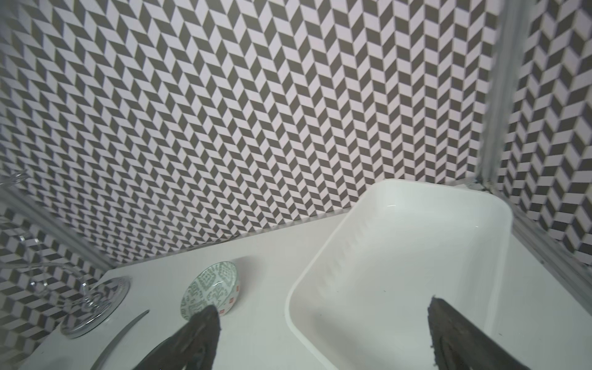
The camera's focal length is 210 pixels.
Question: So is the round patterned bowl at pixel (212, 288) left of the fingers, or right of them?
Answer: left

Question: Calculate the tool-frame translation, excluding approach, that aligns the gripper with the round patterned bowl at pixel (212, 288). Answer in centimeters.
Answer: 21.1 to the left, then 28.6 down

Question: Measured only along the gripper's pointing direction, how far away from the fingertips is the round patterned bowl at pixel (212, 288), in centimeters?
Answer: 24.8

